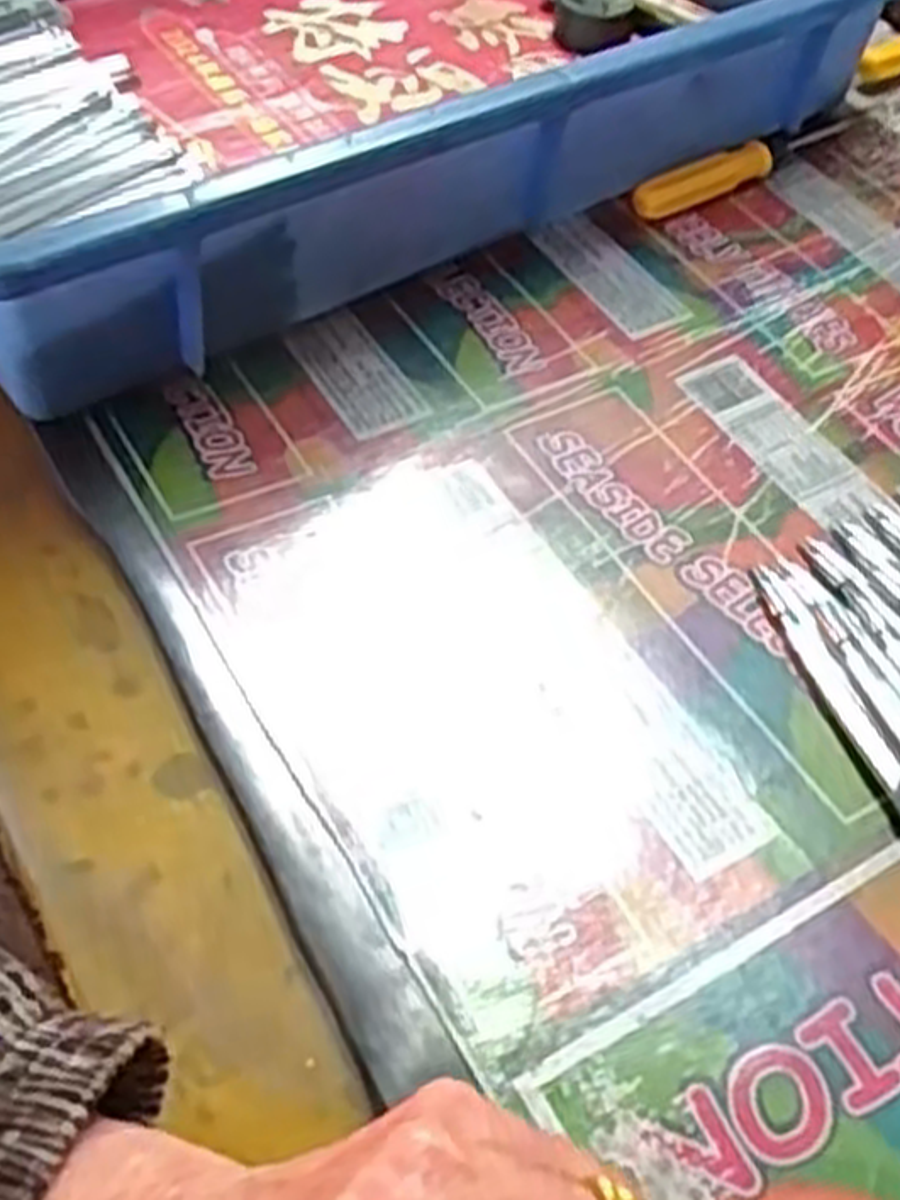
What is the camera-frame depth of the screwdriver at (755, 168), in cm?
56.2
